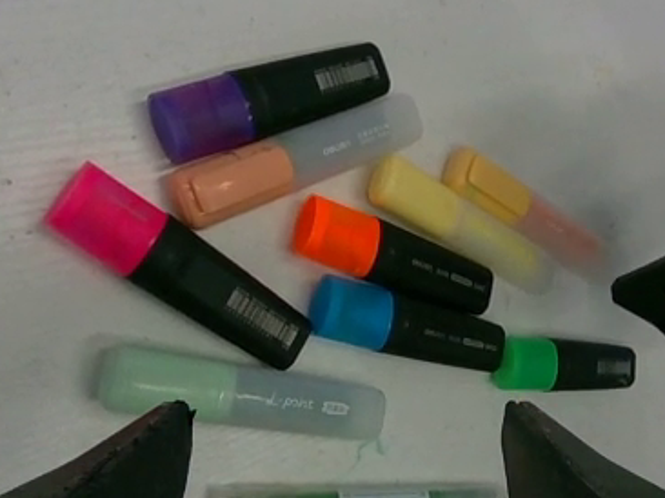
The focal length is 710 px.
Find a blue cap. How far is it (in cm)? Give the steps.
Location: (353, 313)
Opposite edges: (311, 301), (391, 322)
Apparent size = √((391 - 311)² + (322 - 301)²) = 83 px
True size ≈ 3.6 cm
Depth = focal length · true size / apparent size = 710 · 3.6 / 83 = 30.8 cm
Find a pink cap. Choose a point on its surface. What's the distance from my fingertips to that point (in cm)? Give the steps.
Where the fingertips would meet: pixel (355, 409), depth ≈ 14.8 cm
Pink cap: pixel (95, 213), depth ≈ 23.3 cm
Ahead = object depth - fingertip depth = 23.3 - 14.8 = 8.5 cm
Right of the fingertips ≈ -9.1 cm
Down from the fingertips ≈ -5.0 cm
Distance = √(ahead² + right² + down²) = √(8.5² + (-9.1)² + (-5.0)²) = 13.4 cm
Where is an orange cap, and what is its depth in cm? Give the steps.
Location: (337, 233)
Opposite edges: (296, 220), (376, 251)
Apparent size = √((376 - 296)² + (251 - 220)²) = 86 px
True size ≈ 3.5 cm
Depth = focal length · true size / apparent size = 710 · 3.5 / 86 = 28.9 cm
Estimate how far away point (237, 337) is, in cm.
26.8
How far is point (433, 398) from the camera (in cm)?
33.6
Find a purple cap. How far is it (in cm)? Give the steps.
Location: (198, 119)
Opposite edges: (154, 132), (246, 105)
Apparent size = √((246 - 154)² + (132 - 105)²) = 96 px
True size ≈ 3.5 cm
Depth = focal length · true size / apparent size = 710 · 3.5 / 96 = 25.9 cm
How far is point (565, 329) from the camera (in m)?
0.389
